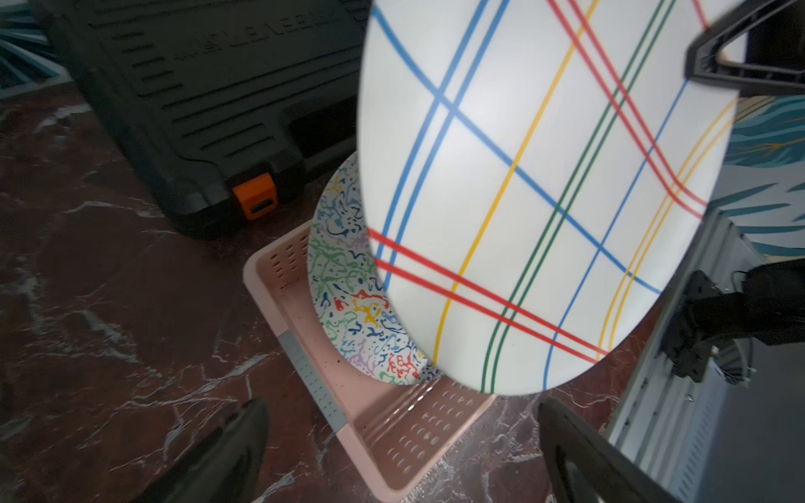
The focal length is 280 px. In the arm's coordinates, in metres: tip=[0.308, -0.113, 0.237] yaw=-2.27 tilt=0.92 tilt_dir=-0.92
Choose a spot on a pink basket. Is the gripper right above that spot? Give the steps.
Pink basket: pixel (398, 426)
Spot straight below the gripper: (341, 393)
Error right in the image ≈ 0.060 m
Error up in the image ≈ -0.029 m
Image right, in the arm's axes = (cos(yaw), sin(yaw)) = (cos(-2.27), sin(-2.27)) = (-0.644, -0.765)
Image up, in the arm's axes = (-sin(yaw), cos(yaw)) = (0.765, -0.644)
Move = error right · image right + error up · image up = 0.060 · (-0.644, -0.765) + (-0.029) · (0.765, -0.644) = (-0.061, -0.027) m
Target = tip + move = (0.308, -0.113) + (-0.061, -0.027) = (0.247, -0.140) m
Length of the move = √((-0.061)² + (-0.027)²) = 0.067 m
Lined up (within 0.02 m)? 0.067 ≥ 0.02, so no
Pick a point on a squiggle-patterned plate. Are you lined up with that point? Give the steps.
Squiggle-patterned plate: pixel (364, 330)
Spot straight below the gripper: (341, 393)
Error right in the image ≈ 0.015 m
Error up in the image ≈ 0.053 m
Image right, in the arm's axes = (cos(yaw), sin(yaw)) = (cos(-2.27), sin(-2.27)) = (-0.644, -0.765)
Image up, in the arm's axes = (-sin(yaw), cos(yaw)) = (0.765, -0.644)
Move = error right · image right + error up · image up = 0.015 · (-0.644, -0.765) + 0.053 · (0.765, -0.644) = (0.031, -0.046) m
Target = tip + move = (0.308, -0.113) + (0.031, -0.046) = (0.339, -0.159) m
Length of the move = √(0.031² + (-0.046)²) = 0.055 m
Lined up (within 0.02 m)? 0.055 ≥ 0.02, so no
